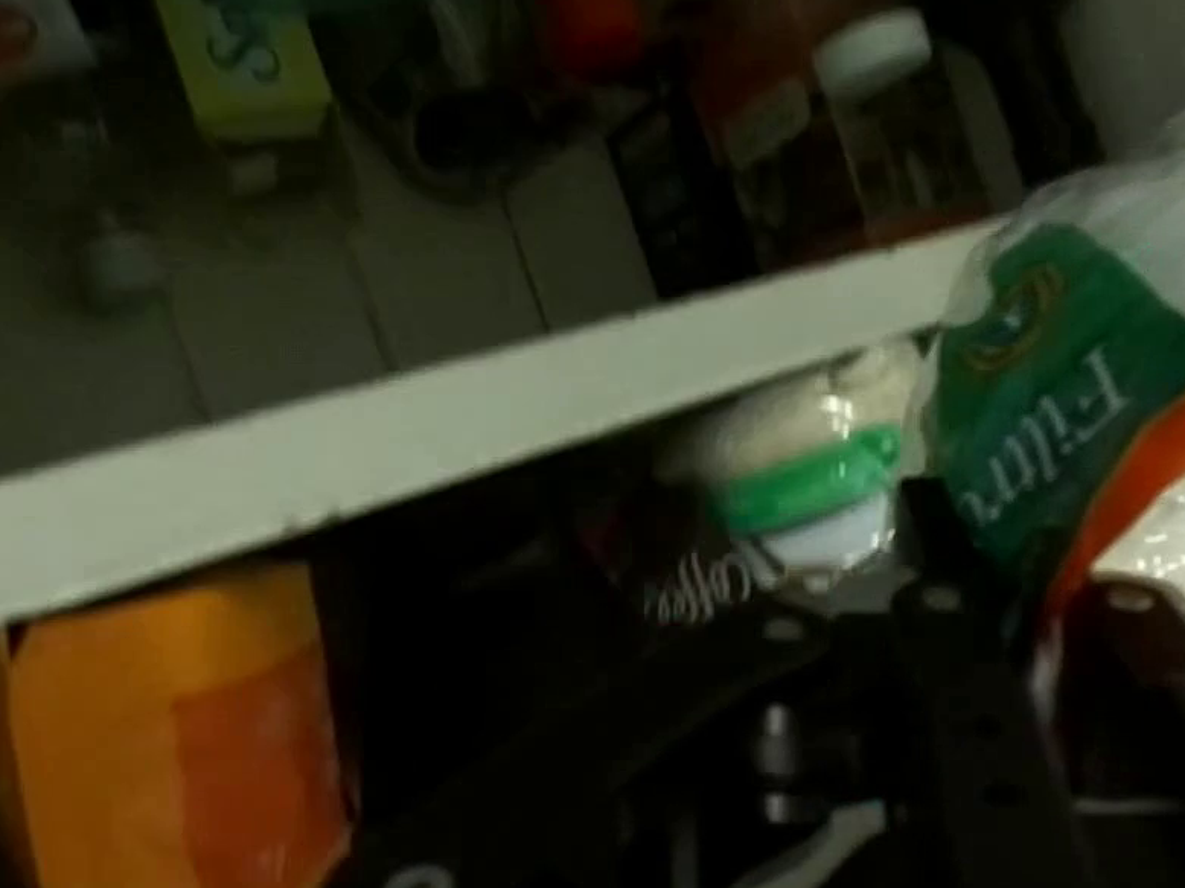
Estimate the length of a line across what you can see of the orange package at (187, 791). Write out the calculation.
True size: about 6.8 cm
Edges: (0, 833), (336, 759)
Size in the image = sqrt((336 - 0)^2 + (833 - 759)^2) = 344 px
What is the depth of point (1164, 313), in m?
0.130
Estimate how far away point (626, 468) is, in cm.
35.7
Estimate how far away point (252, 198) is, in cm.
49.6
